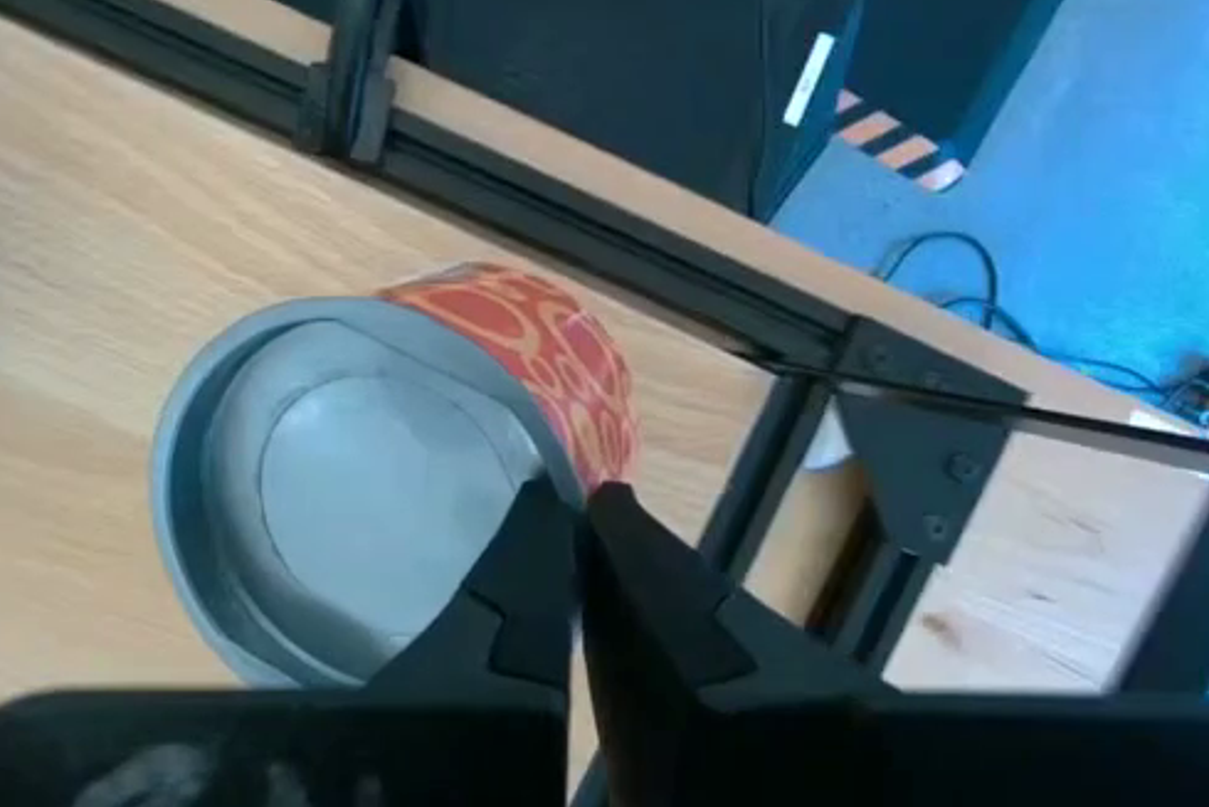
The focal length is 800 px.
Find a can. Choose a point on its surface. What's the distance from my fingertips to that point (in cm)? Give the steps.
Where the fingertips would meet: pixel (565, 518), depth ≈ 10.9 cm
Can: pixel (366, 420), depth ≈ 11.7 cm
Forward = object depth - fingertip depth = 11.7 - 10.9 = 0.8 cm
Right of the fingertips ≈ -2.8 cm
Down from the fingertips ≈ -1.3 cm
Straight-line distance = sqrt(forward^2 + right^2 + down^2) = sqrt(0.8^2 + (-2.8)^2 + (-1.3)^2) = 3.2 cm
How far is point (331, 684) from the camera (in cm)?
12.1
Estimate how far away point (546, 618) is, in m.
0.066
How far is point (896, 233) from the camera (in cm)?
115.4
